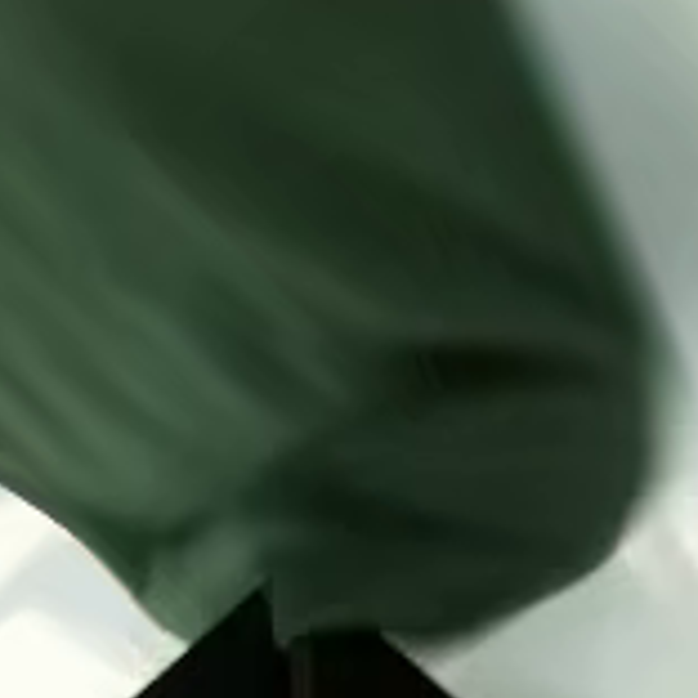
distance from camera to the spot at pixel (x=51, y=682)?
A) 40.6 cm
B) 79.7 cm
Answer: A
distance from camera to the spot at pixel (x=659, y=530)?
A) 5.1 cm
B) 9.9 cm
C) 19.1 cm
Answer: C
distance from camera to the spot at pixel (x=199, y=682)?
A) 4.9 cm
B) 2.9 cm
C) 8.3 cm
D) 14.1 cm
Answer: D
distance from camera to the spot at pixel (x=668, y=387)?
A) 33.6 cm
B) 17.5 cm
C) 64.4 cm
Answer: B
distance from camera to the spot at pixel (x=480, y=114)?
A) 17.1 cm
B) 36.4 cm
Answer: A
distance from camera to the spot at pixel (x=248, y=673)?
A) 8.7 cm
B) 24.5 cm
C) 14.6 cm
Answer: C
